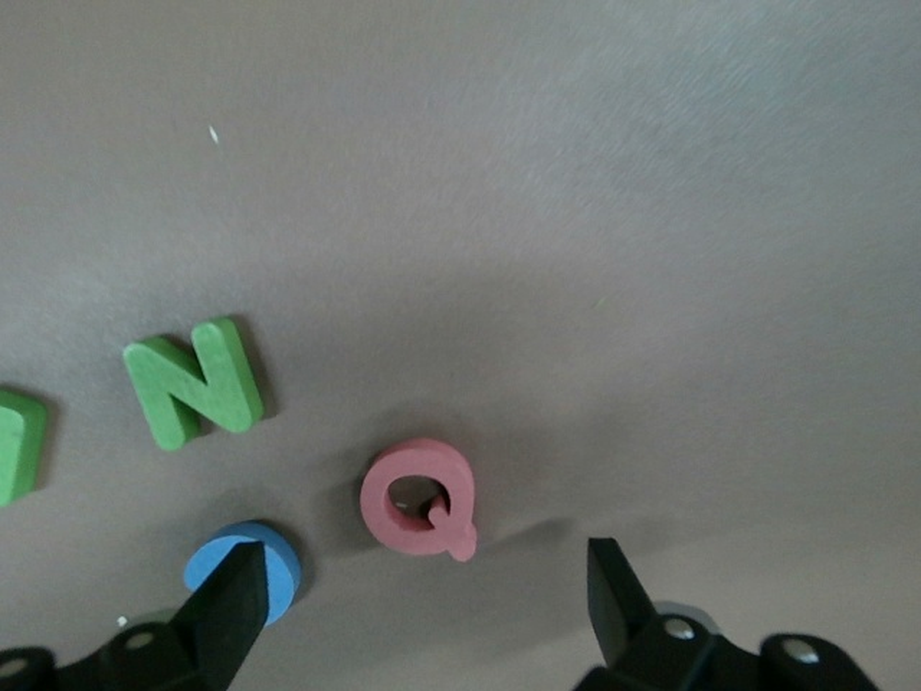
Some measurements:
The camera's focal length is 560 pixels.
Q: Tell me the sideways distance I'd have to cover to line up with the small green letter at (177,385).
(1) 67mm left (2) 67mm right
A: 1
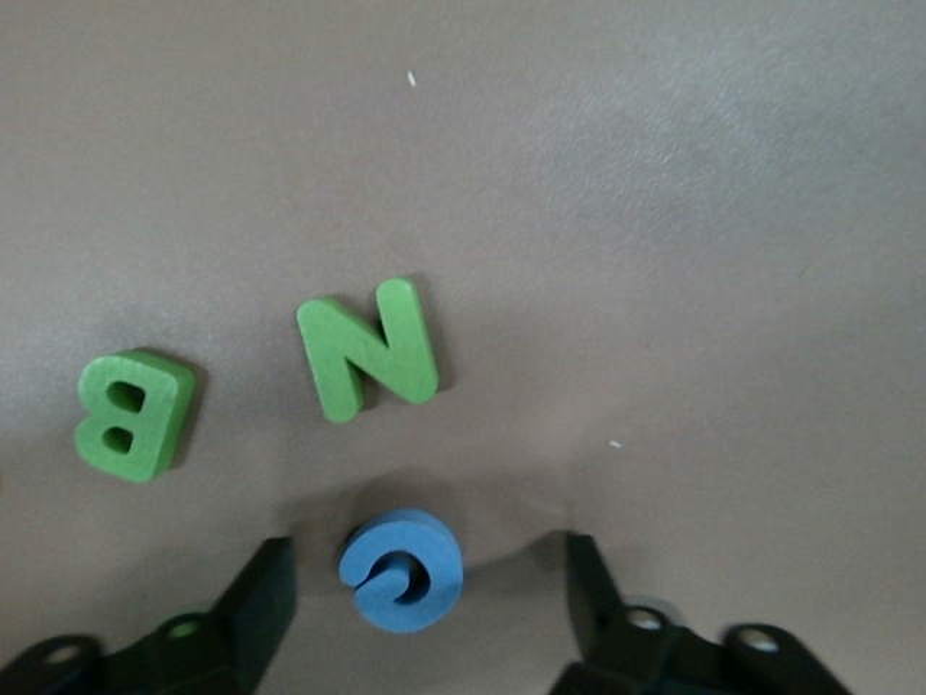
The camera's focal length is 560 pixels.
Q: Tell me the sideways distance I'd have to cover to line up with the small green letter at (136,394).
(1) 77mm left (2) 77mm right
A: 1
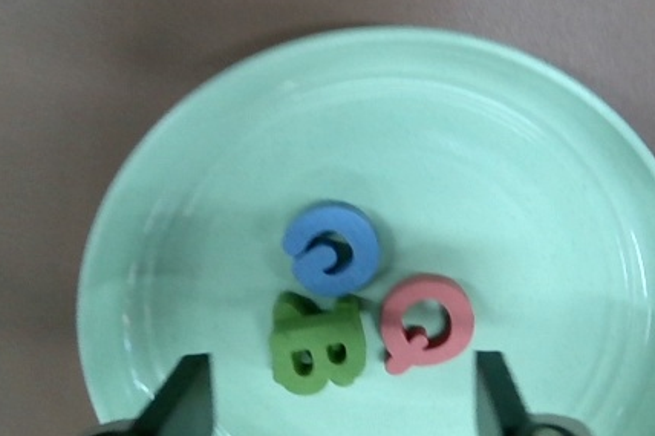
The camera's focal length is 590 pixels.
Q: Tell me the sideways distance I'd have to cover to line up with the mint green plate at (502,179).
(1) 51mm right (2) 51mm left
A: 1
